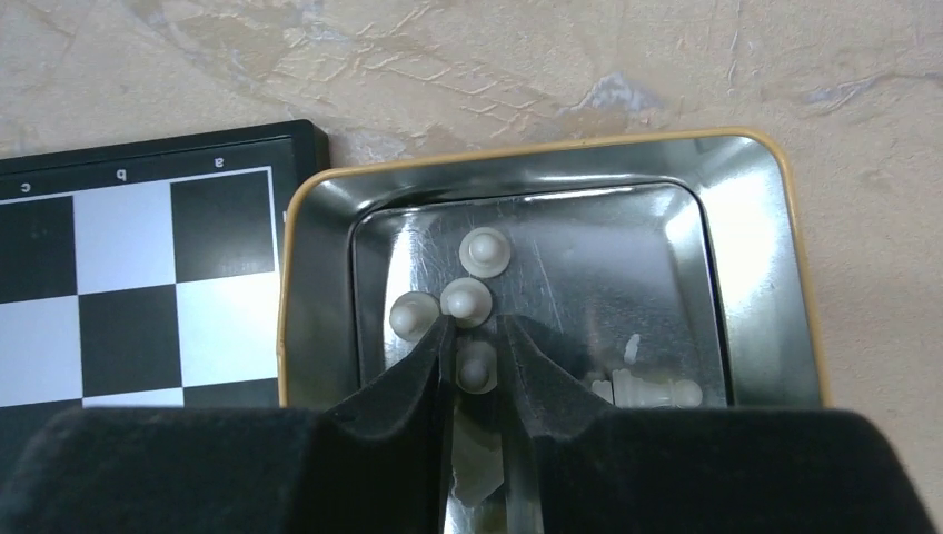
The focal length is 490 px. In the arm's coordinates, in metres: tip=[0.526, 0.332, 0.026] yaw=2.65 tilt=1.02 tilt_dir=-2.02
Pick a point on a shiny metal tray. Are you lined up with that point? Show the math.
Shiny metal tray: pixel (643, 221)
Where the gripper would land if lowered straight down: (475, 324)
Error right in the image ≈ 0.054 m
Error up in the image ≈ 0.031 m
Image right, in the arm's axes = (cos(yaw), sin(yaw)) = (cos(2.65), sin(2.65)) = (-0.882, 0.472)
Image up, in the arm's axes = (-sin(yaw), cos(yaw)) = (-0.472, -0.882)
Move = error right × image right + error up × image up = 0.054 × (-0.882, 0.472) + 0.031 × (-0.472, -0.882) = (-0.062, -0.002) m
Target = tip + move = (0.526, 0.332) + (-0.062, -0.002) = (0.464, 0.330) m
Distance to move = √((-0.062)² + (-0.002)²) = 0.062 m
Lined up (within 0.02 m)? 0.062 ≥ 0.02, so no
